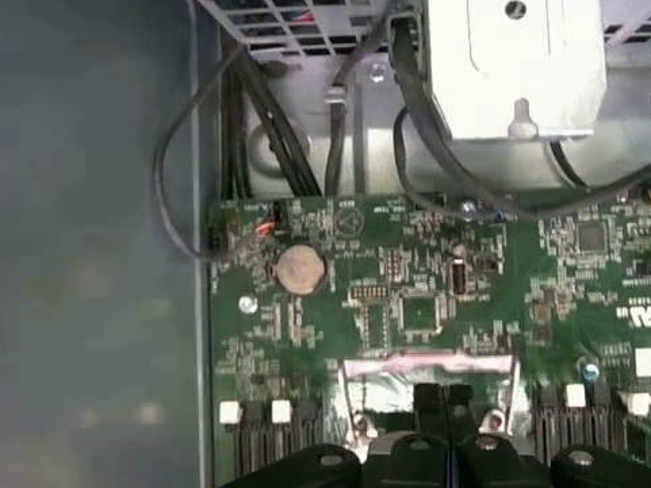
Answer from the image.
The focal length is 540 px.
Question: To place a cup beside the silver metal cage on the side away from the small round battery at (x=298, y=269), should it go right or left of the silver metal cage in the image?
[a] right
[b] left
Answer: [a]

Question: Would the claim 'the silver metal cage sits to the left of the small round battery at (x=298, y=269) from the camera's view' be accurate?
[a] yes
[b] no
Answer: [b]

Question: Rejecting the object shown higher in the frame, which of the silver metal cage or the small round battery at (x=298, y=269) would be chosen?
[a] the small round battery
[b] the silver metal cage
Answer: [a]

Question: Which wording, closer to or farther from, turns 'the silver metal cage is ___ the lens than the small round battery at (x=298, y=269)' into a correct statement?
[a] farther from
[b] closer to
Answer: [b]

